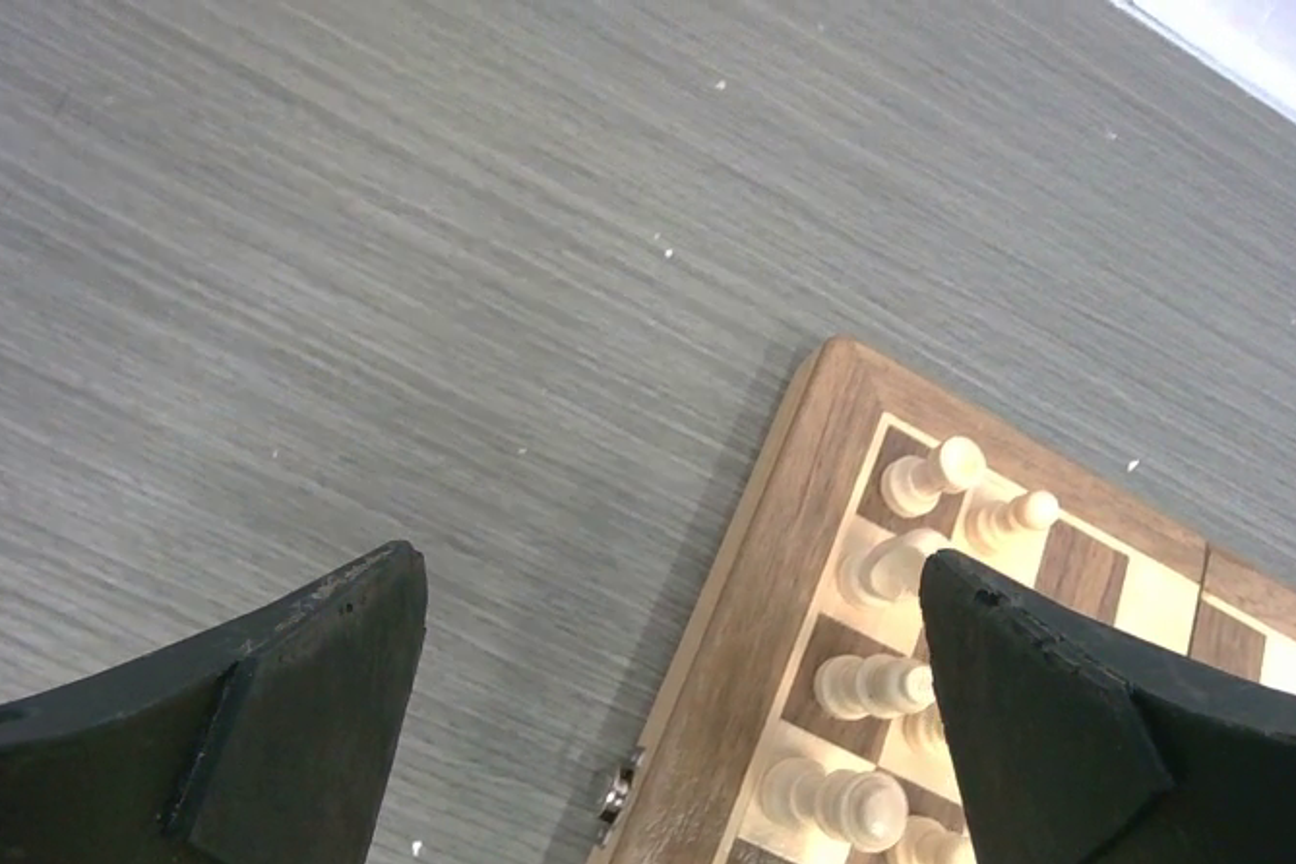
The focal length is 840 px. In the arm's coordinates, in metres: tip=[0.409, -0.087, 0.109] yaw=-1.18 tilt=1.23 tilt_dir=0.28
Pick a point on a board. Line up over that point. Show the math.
Board: pixel (1122, 562)
Spot straight below the gripper: (577, 638)
Error right in the picture ≈ 0.162 m
Error up in the picture ≈ 0.025 m
Picture right, in the arm's axes = (cos(yaw), sin(yaw)) = (cos(-1.18), sin(-1.18)) = (0.381, -0.925)
Picture up, in the arm's axes = (-sin(yaw), cos(yaw)) = (0.925, 0.381)
Move = error right × picture right + error up × picture up = 0.162 × (0.381, -0.925) + 0.025 × (0.925, 0.381) = (0.085, -0.140) m
New position = tip + move = (0.409, -0.087) + (0.085, -0.140) = (0.494, -0.227) m
Distance to move = √(0.085² + (-0.140)²) = 0.164 m
Lined up to begin with (within 0.02 m)? 0.164 ≥ 0.02, so no
